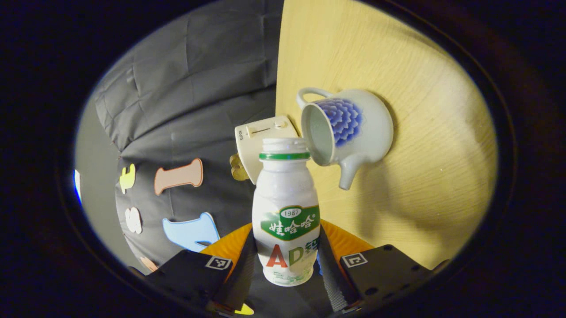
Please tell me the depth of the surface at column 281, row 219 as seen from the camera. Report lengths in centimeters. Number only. 8.5
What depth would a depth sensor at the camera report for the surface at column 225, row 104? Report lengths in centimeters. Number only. 51.3
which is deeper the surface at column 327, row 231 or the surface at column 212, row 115 surface at column 212, row 115
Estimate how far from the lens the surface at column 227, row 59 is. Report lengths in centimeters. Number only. 45.6
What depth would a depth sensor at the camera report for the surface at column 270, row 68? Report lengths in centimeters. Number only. 50.0
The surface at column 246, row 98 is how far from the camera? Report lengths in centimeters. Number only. 52.6
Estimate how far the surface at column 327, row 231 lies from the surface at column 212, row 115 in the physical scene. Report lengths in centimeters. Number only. 60.6
